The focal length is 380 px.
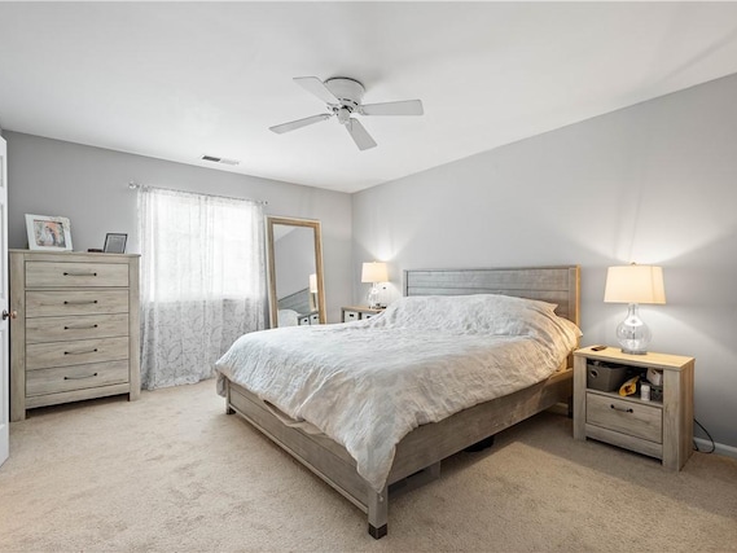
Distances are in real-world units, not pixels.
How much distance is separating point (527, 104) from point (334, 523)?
9.99 feet

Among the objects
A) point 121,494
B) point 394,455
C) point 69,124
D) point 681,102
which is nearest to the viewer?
point 394,455

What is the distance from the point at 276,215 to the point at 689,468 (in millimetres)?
4798

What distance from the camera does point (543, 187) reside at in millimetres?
3493

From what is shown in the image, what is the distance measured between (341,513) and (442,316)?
1992mm

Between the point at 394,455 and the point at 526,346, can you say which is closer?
the point at 394,455

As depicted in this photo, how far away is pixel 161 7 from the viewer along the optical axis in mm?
1929

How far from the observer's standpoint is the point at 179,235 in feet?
14.6

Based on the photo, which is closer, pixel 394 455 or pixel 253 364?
pixel 394 455

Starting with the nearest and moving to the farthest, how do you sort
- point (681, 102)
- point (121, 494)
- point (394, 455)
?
point (394, 455)
point (121, 494)
point (681, 102)

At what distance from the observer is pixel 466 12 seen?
74.3 inches

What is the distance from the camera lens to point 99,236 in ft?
13.2

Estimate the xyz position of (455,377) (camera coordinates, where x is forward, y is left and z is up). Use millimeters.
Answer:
(2170, -500, -578)

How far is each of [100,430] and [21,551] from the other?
1474mm

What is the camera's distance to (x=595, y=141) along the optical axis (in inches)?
122

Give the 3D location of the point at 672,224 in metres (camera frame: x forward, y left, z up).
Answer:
(2.68, -2.21, 0.38)

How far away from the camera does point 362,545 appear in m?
1.70

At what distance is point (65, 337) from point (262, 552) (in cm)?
291

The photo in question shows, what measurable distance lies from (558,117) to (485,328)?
1863mm

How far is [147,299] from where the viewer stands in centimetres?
425

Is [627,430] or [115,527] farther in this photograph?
[627,430]

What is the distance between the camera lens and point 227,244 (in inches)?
188

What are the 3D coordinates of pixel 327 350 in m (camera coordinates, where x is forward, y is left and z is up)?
(2.52, 0.27, -0.48)
